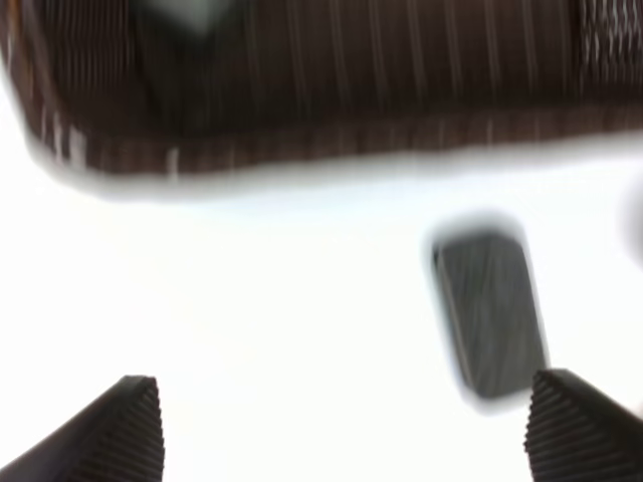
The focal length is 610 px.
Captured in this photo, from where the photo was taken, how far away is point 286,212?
313 millimetres

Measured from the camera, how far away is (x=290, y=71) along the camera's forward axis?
29.8 cm

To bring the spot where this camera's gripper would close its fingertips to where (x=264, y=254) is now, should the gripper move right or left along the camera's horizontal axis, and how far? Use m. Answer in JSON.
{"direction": "left", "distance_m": 0.036}

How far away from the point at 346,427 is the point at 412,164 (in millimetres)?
150

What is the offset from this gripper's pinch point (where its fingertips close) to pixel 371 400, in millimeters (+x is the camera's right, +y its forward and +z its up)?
(21, 217, -57)

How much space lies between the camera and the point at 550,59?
322mm

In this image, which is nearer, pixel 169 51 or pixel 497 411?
pixel 169 51

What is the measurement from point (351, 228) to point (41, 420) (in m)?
0.185

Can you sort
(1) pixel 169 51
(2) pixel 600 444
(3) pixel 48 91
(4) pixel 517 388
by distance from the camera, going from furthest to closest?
(4) pixel 517 388 → (1) pixel 169 51 → (3) pixel 48 91 → (2) pixel 600 444

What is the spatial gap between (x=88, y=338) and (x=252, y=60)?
0.525 feet

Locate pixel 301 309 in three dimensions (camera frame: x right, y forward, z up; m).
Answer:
(-0.013, 0.324, -0.035)

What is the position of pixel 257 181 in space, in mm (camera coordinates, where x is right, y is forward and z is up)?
(-35, 307, 32)

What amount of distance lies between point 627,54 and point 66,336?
0.325m

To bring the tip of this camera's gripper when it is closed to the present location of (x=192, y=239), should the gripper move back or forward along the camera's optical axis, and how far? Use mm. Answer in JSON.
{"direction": "forward", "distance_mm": 184}

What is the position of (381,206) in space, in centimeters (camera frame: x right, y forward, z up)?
(2.9, 32.1, 2.0)

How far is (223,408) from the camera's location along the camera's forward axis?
1.073 feet

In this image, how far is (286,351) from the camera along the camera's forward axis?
327 millimetres

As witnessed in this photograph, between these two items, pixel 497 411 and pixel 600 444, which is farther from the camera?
pixel 497 411

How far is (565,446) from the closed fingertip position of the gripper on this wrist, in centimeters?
4.2

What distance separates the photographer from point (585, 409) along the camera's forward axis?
3.95 inches

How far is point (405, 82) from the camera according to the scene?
1.017 feet

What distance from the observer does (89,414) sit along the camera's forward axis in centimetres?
10.2

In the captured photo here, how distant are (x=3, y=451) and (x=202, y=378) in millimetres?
105

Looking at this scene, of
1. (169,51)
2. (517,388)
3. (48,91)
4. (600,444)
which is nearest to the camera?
(600,444)

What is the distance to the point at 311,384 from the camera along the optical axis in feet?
1.092

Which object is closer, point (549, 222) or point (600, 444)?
point (600, 444)

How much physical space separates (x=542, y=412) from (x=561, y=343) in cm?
25.9
